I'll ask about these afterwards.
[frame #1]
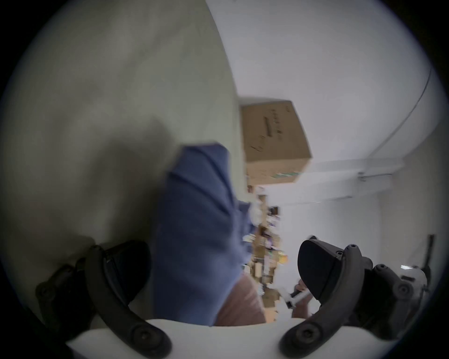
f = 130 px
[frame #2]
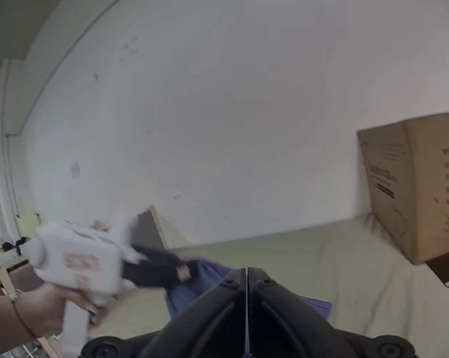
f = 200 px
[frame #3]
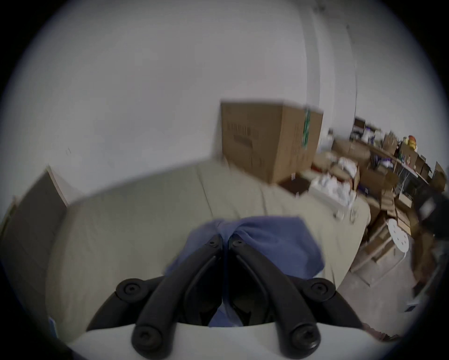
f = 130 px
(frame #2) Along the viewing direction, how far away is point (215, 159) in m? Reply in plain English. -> Depth: 1.31 m.
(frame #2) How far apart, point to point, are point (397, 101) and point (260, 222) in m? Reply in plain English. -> 1.14 m
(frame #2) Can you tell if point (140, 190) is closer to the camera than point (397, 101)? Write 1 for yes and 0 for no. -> 0
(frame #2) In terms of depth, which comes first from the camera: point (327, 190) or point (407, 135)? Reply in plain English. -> Closer: point (407, 135)
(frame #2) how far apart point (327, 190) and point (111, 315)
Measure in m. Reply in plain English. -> That's roughly 1.33 m.
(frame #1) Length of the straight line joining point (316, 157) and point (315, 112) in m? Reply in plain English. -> Roughly 1.06 m.
